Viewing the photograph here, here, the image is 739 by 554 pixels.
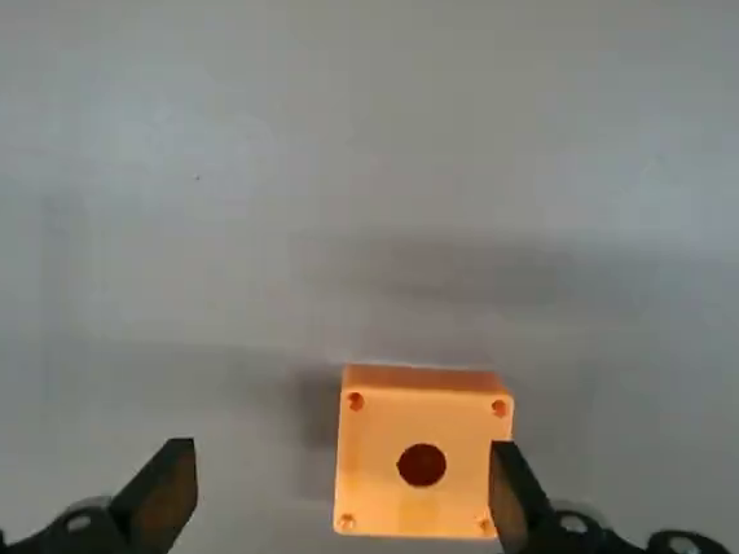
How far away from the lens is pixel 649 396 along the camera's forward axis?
0.831 feet

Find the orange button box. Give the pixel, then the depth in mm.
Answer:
(422,452), 221 mm

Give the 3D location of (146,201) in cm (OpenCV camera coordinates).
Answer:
(-10.3, -3.5, 23.3)

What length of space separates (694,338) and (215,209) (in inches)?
9.61

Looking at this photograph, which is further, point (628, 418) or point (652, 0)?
point (628, 418)

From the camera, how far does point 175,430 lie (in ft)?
0.814

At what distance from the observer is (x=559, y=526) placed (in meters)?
0.094

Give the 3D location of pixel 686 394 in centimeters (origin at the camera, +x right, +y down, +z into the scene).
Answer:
(16.3, 6.0, 25.4)

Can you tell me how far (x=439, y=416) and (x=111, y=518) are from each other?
144 millimetres

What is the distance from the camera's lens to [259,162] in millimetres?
232

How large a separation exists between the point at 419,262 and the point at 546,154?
0.255ft

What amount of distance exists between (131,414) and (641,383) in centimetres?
25.6

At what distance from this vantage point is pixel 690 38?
23.0 cm

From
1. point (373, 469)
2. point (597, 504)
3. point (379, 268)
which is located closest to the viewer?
point (373, 469)

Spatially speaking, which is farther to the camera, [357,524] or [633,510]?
[633,510]

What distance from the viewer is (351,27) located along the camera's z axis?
0.739ft

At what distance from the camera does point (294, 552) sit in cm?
25.9

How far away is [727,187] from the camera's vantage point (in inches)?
9.44
